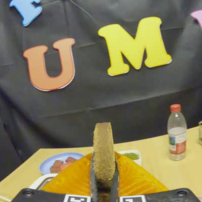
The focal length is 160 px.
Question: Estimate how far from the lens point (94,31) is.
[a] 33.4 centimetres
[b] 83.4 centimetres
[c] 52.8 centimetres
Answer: [b]

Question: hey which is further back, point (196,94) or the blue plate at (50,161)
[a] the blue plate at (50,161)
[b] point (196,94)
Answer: [b]

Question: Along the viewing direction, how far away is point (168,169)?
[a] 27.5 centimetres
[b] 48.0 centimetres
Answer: [b]

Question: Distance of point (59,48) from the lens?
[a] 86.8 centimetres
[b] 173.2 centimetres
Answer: [a]

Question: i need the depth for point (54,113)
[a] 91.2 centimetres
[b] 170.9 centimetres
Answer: [a]

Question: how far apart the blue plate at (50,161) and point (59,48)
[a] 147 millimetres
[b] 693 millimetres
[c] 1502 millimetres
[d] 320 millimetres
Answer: [b]

